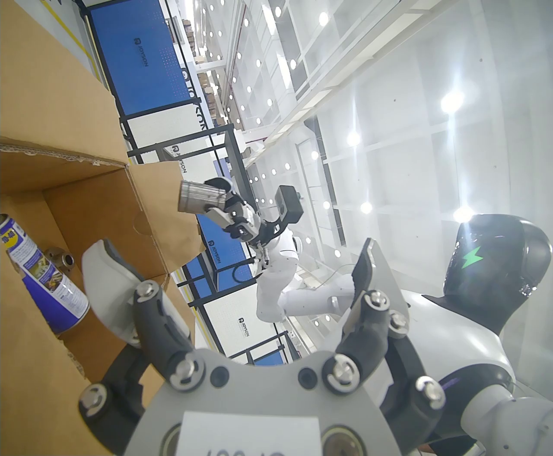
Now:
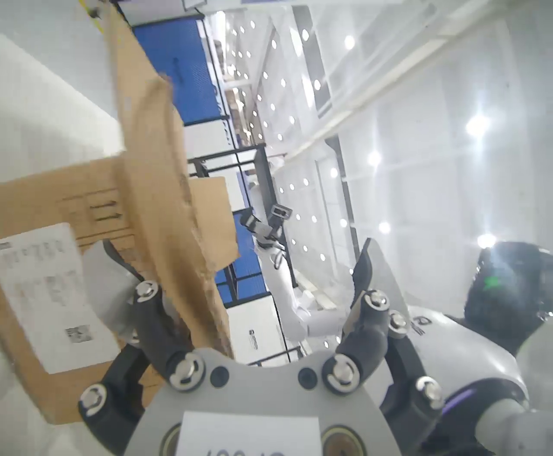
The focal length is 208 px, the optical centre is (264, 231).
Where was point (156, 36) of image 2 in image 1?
[113, 16]
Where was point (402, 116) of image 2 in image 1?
[379, 94]
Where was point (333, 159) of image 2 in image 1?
[314, 142]
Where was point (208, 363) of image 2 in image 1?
on the gripper
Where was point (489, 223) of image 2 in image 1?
[466, 197]
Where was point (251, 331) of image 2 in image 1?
[241, 319]
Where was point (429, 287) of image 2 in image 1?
[410, 263]
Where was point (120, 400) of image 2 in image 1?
on the gripper
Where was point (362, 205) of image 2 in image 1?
[344, 187]
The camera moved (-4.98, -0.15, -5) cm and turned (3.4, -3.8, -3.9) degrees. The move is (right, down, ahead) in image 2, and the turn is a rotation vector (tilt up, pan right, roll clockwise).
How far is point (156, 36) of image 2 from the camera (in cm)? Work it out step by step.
In image 1: (113, 16)
Lens distortion: too large to triangulate
Depth ≈ 257.8 cm
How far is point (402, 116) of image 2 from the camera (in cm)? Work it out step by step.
In image 1: (379, 94)
Lens distortion: too large to triangulate
Depth ≈ 414.0 cm
